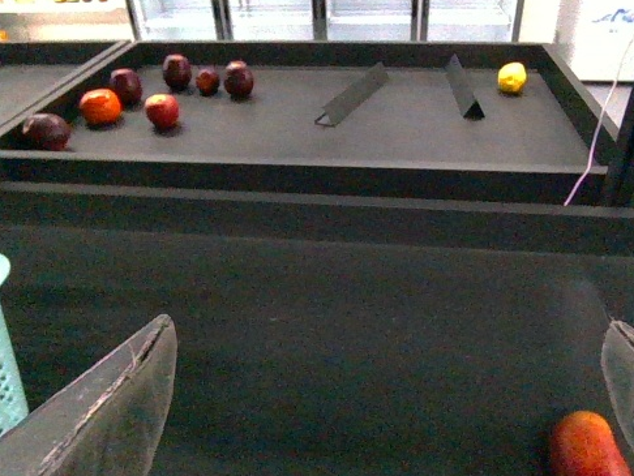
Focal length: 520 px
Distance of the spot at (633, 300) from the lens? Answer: 67.0 cm.
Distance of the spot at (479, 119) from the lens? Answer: 114.2 cm.
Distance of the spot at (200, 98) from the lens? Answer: 131.0 cm.
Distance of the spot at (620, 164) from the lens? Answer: 74.7 cm.
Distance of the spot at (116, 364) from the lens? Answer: 8.4 cm.
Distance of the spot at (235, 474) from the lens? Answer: 51.3 cm.
